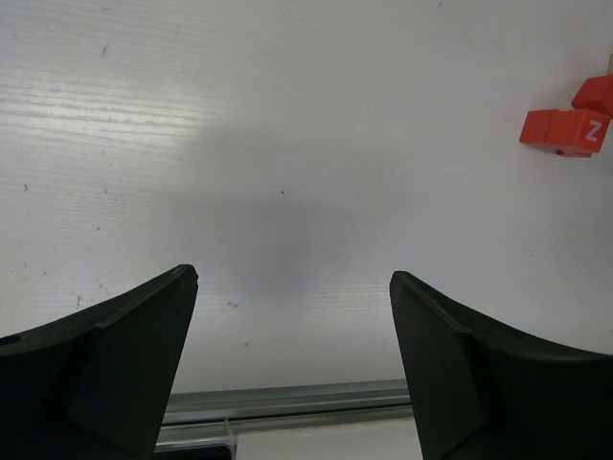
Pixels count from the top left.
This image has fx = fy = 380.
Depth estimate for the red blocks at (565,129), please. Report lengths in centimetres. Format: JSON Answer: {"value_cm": 31.4}
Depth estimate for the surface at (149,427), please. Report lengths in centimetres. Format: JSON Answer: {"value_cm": 10.8}
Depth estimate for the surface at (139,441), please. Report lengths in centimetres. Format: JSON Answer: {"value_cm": 10.2}
